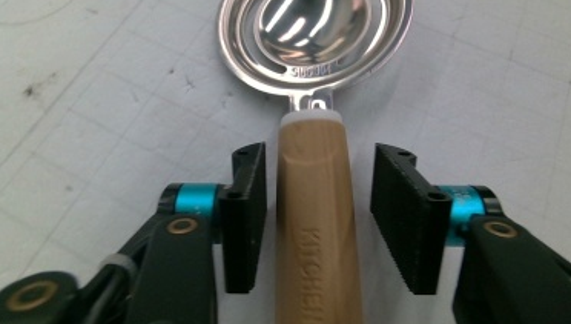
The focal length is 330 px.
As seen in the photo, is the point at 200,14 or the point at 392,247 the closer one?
the point at 392,247

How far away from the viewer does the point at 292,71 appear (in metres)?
0.11

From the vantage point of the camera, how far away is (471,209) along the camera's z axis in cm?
7.4

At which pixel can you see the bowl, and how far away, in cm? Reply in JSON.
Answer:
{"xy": [316, 23], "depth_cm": 12.7}

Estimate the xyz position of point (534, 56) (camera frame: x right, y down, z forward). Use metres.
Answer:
(0.105, -0.044, 0.137)

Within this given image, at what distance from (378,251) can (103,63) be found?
125 mm

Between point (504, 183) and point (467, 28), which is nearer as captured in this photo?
point (504, 183)

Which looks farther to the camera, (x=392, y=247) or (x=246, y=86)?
(x=246, y=86)

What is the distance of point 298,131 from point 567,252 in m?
0.10

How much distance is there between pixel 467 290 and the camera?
6.6cm

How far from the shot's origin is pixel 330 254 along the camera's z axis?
80mm

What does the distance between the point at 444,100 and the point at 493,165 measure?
30 mm

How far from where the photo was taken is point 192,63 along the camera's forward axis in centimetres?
13.2

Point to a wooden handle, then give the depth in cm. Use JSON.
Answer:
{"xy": [316, 231], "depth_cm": 8.1}

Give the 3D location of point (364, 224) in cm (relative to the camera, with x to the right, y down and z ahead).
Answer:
(2.5, 2.0, 10.5)

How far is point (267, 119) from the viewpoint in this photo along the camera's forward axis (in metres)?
0.12

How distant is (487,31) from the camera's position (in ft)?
0.46

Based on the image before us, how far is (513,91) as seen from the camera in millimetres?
130

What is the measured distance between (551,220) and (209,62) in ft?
0.45
